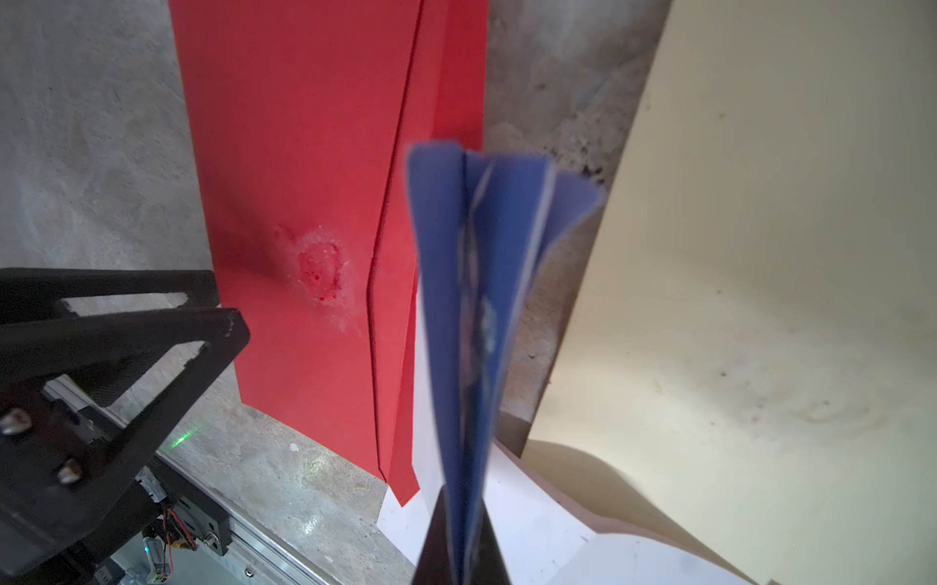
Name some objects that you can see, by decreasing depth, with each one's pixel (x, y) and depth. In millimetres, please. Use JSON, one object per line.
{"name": "red paper envelope", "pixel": [304, 115], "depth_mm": 116}
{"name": "beige paper sheet", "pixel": [748, 351], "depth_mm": 91}

